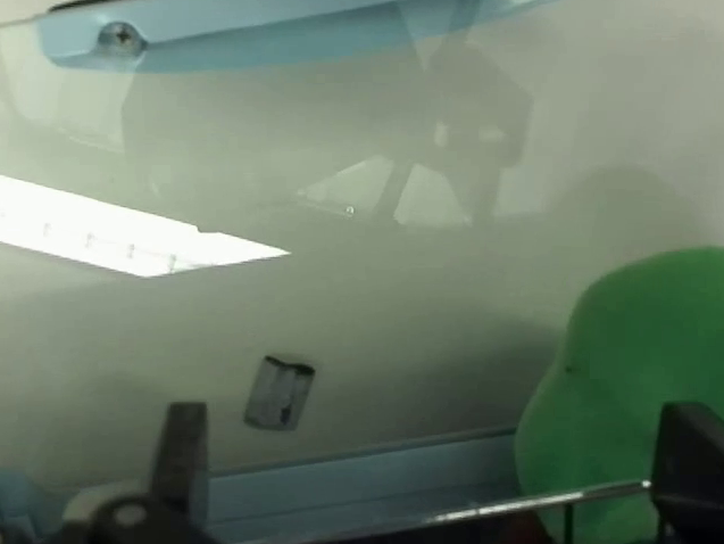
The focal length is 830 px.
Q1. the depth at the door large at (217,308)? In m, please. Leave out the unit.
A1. 0.256

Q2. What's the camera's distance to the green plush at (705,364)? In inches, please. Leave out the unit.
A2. 7.7

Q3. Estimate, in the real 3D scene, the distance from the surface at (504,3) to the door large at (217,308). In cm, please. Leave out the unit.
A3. 11.8

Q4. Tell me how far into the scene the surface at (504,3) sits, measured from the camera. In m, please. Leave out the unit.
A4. 0.227

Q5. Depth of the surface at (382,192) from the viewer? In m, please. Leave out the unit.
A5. 0.248

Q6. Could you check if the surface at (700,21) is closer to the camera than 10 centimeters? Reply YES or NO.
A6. NO.

